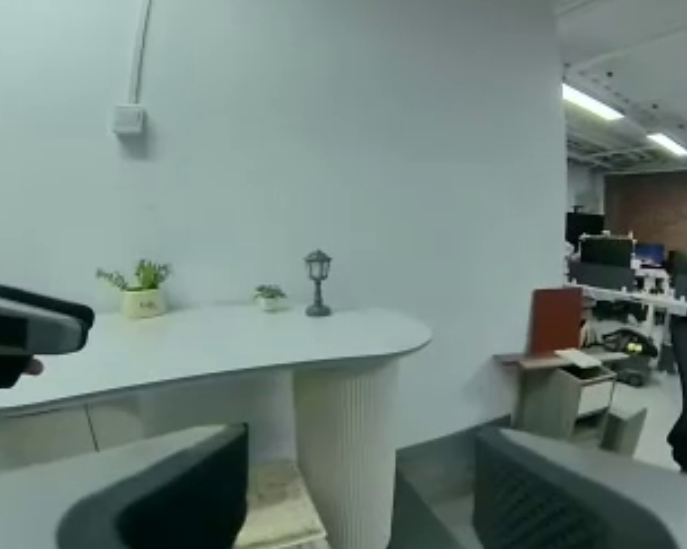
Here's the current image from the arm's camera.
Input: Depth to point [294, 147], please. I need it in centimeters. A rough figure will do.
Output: 113cm
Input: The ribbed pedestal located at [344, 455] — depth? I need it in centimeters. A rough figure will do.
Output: 81cm
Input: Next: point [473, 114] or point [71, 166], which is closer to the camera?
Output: point [71, 166]
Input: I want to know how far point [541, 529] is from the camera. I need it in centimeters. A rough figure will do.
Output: 6cm
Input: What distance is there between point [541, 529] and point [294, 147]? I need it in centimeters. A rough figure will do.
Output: 120cm
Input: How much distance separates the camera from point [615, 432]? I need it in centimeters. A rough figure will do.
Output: 144cm
